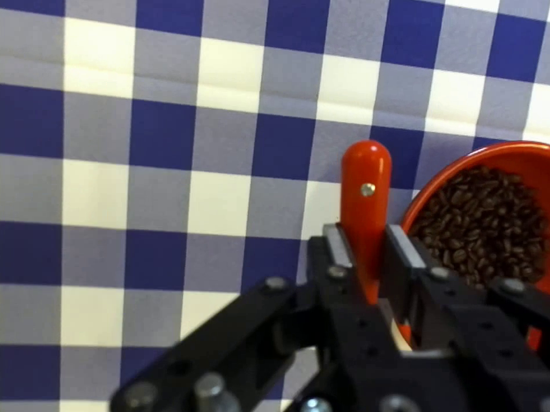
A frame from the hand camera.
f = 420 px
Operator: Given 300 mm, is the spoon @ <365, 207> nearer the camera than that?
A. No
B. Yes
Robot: B
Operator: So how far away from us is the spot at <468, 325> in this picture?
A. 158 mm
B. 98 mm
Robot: B
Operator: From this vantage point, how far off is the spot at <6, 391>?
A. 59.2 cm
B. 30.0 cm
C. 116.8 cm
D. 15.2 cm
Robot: B
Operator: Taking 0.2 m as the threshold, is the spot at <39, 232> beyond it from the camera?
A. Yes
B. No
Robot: A
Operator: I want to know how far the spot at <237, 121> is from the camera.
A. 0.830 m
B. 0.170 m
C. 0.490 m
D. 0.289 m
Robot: D
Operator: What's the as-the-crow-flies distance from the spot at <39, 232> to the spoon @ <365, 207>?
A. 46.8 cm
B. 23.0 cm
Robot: B
